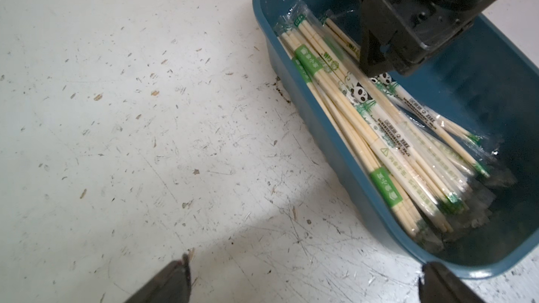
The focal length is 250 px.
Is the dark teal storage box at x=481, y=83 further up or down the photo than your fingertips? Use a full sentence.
The dark teal storage box at x=481, y=83 is further up in the photo.
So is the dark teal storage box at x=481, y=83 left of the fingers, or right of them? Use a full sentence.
Relative to the gripper, the dark teal storage box at x=481, y=83 is on the right.
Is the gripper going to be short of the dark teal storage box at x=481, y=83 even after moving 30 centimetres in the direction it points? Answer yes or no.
No.
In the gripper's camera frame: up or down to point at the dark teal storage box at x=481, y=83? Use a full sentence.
From the wrist cam's viewpoint, getting the tool on the dark teal storage box at x=481, y=83 means going up.
